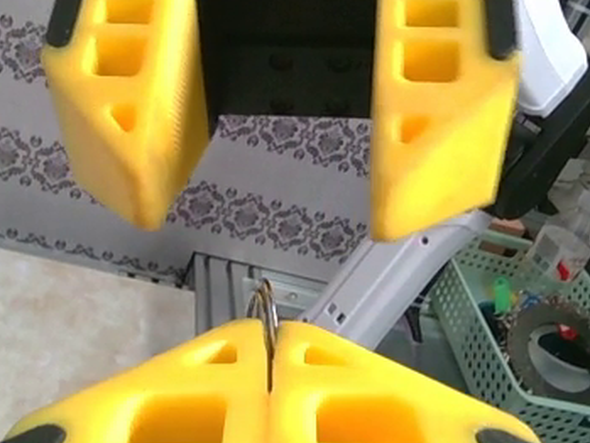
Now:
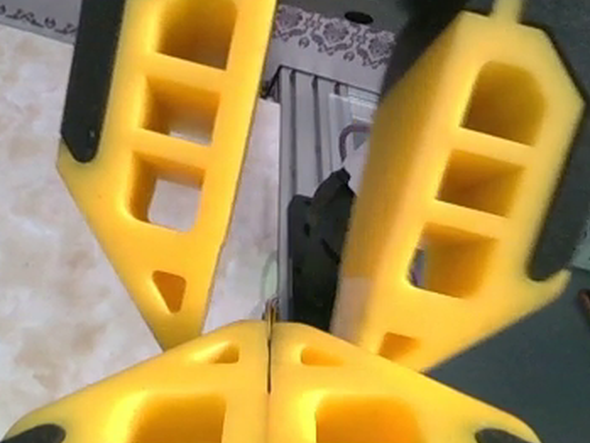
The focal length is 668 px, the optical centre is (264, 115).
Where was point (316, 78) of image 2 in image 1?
[230, 263]
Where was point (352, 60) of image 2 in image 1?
[263, 243]
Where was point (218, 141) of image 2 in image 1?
moved
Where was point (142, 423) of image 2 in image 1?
on the gripper
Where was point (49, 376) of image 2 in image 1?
out of view
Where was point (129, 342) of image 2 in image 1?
out of view
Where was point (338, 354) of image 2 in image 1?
on the gripper
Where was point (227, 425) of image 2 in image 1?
on the gripper
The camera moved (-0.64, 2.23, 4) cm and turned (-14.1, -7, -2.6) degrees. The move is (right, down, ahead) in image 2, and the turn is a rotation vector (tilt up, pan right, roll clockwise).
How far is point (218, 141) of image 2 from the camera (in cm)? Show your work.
In image 1: it moved, so can't triangulate
Depth ≈ 9.7 cm
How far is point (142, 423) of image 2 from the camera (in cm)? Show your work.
In image 1: it moves with the camera, so can't triangulate
Depth ≈ 7.2 cm
